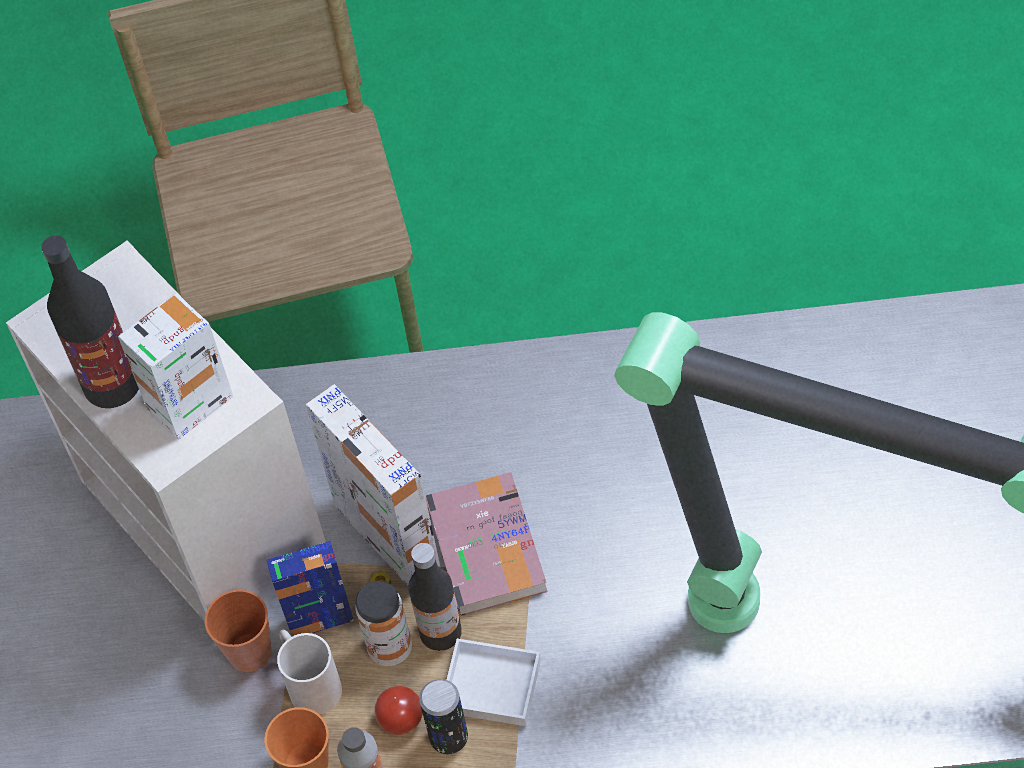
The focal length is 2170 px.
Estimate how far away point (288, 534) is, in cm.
300.9
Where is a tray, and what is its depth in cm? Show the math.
Location: (494, 680)
Opposite edges: (448, 675), (533, 689)
Apparent span = sqrt((533 - 448)**2 + (689 - 675)**2) = 86 px
True span ~ 12.0 cm
Distance from the camera = focal length * true span / apparent span = 2170 * 12.0 / 86 = 302.8 cm
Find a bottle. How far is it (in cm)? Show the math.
Location: (433, 601)
Opposite edges: (411, 602), (453, 591)
Apparent span = sqrt((453 - 411)**2 + (602 - 591)**2) = 43 px
True span ~ 5.8 cm
Distance from the camera = focal length * true span / apparent span = 2170 * 5.8 / 43 = 292.7 cm
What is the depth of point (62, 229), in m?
4.693
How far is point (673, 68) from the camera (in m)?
4.812
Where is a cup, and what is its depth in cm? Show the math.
Location: (240, 629)
Opposite edges: (233, 590), (241, 670)
Apparent span = sqrt((241 - 233)**2 + (670 - 590)**2) = 80 px
True span ~ 11.5 cm
Distance from the camera = focal length * true span / apparent span = 2170 * 11.5 / 80 = 311.9 cm
